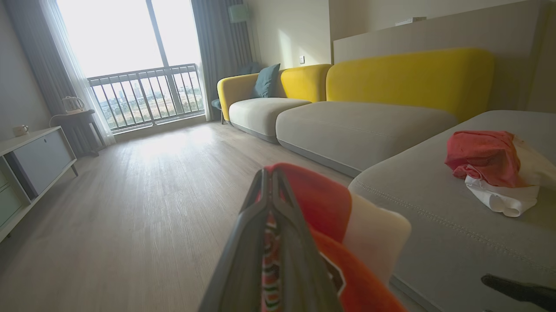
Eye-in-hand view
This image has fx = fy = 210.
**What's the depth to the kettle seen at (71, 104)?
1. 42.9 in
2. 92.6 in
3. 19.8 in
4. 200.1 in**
2

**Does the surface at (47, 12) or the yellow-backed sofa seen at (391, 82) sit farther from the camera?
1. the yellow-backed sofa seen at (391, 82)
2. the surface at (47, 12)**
2

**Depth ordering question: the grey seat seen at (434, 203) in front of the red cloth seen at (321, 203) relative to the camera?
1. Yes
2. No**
2

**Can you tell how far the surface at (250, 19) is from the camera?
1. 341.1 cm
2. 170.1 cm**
1

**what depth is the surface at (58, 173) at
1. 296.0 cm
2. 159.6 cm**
2

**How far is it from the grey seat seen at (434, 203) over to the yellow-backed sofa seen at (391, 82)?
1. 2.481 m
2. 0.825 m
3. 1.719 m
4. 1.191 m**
4

